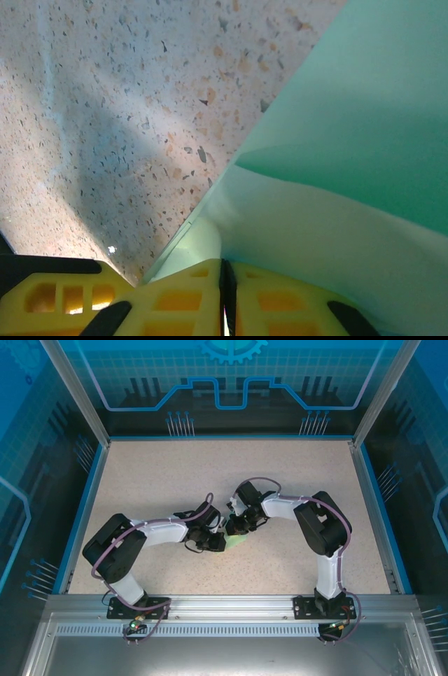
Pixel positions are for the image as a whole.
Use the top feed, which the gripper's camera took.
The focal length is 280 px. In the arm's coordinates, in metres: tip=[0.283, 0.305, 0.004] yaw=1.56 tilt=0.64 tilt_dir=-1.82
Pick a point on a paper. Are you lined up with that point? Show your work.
Paper: at (336, 231)
Spot straight below the gripper: (229, 272)
Error right in the picture ≈ 0.033 m
Error up in the picture ≈ 0.028 m
Picture right, in the arm's axes = (cos(yaw), sin(yaw)) = (cos(1.56), sin(1.56)) = (0.011, 1.000)
Picture up, in the arm's axes = (-sin(yaw), cos(yaw)) = (-1.000, 0.011)
Move = error right · picture right + error up · picture up = 0.033 · (0.011, 1.000) + 0.028 · (-1.000, 0.011) = (-0.028, 0.033) m
Goal = tip + move = (0.283, 0.305) + (-0.028, 0.033) = (0.255, 0.338) m
Length of the move = √((-0.028)² + 0.033²) = 0.043 m
Lined up (within 0.02 m)? 0.043 ≥ 0.02, so no
